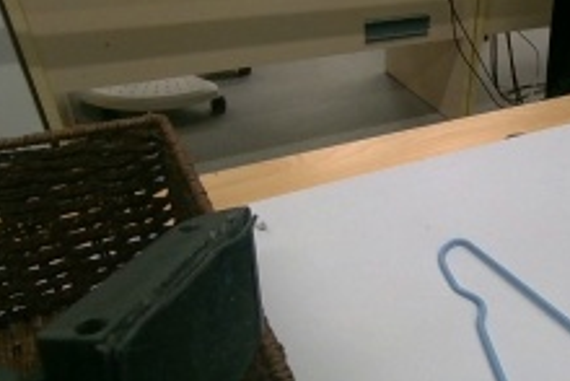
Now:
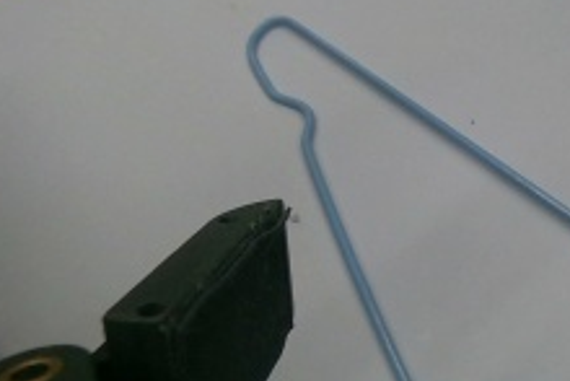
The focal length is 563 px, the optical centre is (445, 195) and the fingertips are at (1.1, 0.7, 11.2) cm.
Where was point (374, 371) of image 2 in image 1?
out of view
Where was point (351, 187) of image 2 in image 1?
[511, 358]
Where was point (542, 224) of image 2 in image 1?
out of view
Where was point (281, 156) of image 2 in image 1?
[461, 329]
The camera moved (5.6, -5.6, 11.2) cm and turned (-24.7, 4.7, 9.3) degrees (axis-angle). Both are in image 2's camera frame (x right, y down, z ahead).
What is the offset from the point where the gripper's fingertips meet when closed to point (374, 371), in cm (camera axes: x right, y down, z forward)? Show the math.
In image 1: out of view, so can't triangulate
Depth by eye ~ 20.5 cm
Right of the camera = (x - centre x) * depth / focal length = (374 - 445) * 20.5 / 563 = -2.6 cm
Down from the camera = (y - centre y) * depth / focal length = (371 - 195) * 20.5 / 563 = 6.4 cm
Offset = (right, down, depth) - fingertips = (-2.6, 6.4, 20.5) - (1.1, 0.7, 11.2) = (-3.7, 5.7, 9.3) cm
Would closing now pinch that exact spot? no
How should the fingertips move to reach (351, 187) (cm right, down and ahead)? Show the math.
In image 1: (511, 358)
Lens distortion: small
With the camera's turn undone = (511, 358) rotated by (24.7, -4.7, -9.3) degrees = (468, 102)
Disparity in x = 468 - 351 = 117 px
Pixels from centre = 468 - 445 = 23 px
Depth = (focal length * move right - pixels from centre * move ahead) / disparity = (563 * 5.6 - 23 * 11.2) / 117 = (3152.8 - 257.6) / 117 = 2895.2 / 117 = 24.7 cm
Right of the camera = (x - centre x) * depth / focal length = (351 - 445) * 24.7 / 563 = -4.1 cm
Down from the camera = (y - centre y) * depth / focal length = (187 - 195) * 24.7 / 563 = -0.4 cm
Offset = (right, down, depth) - fingertips = (-4.1, -0.4, 24.7) - (1.1, 0.7, 11.2) = (-5.2, -1.1, 13.5) cm
Would closing now pinch that exact spot? no
